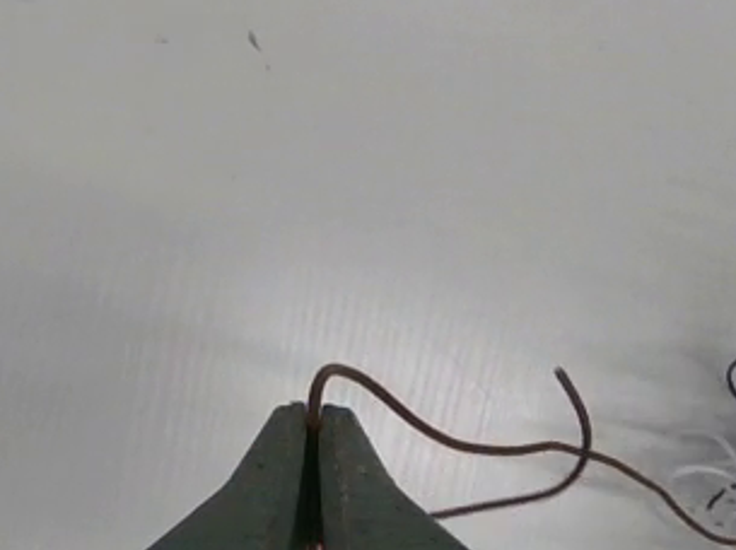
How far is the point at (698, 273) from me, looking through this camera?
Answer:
14.9 in.
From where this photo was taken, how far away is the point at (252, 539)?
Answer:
3.5 in.
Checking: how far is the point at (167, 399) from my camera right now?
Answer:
13.4 in.
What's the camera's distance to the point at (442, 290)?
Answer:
14.2 in.
